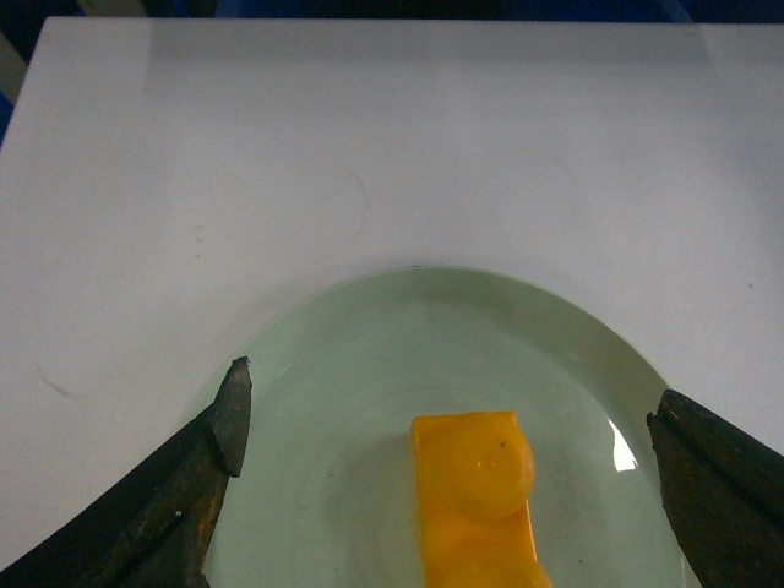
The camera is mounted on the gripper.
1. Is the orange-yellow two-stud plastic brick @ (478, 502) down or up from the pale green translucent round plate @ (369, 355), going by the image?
Down.
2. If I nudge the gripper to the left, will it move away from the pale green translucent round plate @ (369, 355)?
No.
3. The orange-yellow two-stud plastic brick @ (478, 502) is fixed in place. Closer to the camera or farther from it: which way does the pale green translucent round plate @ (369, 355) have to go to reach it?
Closer.
